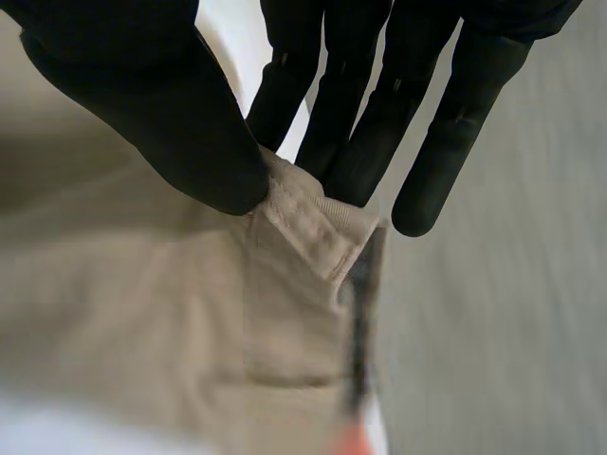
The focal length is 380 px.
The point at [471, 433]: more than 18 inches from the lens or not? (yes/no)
Yes.
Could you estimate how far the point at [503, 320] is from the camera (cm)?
It's about 56.7 centimeters away.
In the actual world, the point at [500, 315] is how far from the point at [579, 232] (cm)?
I'd say 16.2 centimeters.
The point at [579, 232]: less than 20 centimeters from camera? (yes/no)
No.
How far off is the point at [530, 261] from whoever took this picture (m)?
It's 0.548 meters away.
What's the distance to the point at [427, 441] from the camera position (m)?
About 0.621 meters from the camera.
